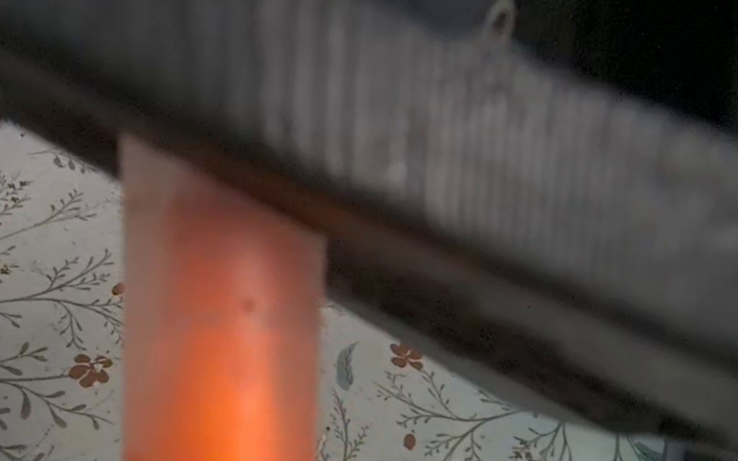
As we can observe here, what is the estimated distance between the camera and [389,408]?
31.6cm

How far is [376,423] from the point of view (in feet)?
1.004

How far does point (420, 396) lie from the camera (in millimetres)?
329

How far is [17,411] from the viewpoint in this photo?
23.4 centimetres

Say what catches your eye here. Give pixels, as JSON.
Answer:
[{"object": "pale pink cap", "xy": [219, 349]}]

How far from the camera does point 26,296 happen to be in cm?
27.6
